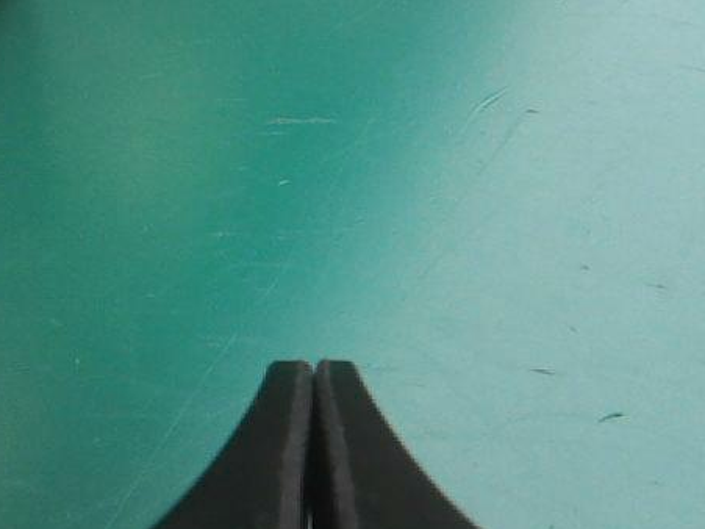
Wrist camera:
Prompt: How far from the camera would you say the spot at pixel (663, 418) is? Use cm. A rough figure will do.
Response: Approximately 20 cm.

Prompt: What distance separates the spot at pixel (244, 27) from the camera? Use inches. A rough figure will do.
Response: Approximately 11 in.

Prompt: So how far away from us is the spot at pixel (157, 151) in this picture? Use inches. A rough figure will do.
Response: Approximately 9 in.

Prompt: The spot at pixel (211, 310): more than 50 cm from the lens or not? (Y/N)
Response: N.

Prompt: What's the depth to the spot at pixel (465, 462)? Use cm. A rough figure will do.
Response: Approximately 19 cm.

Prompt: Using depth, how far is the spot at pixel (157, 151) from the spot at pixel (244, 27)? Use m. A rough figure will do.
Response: Approximately 0.06 m.

